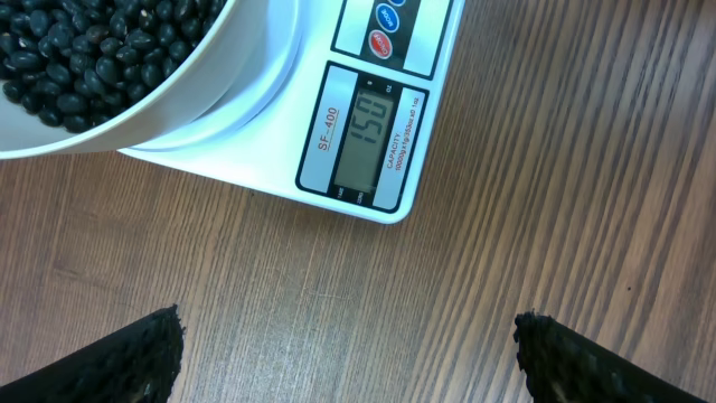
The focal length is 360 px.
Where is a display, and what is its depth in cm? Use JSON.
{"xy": [359, 163], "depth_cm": 18.9}
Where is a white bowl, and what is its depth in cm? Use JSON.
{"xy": [197, 84], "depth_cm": 11.8}
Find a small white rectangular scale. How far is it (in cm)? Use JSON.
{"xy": [329, 150], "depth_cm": 18.7}
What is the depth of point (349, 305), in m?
0.207
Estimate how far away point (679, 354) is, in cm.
20.4
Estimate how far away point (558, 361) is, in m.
0.081
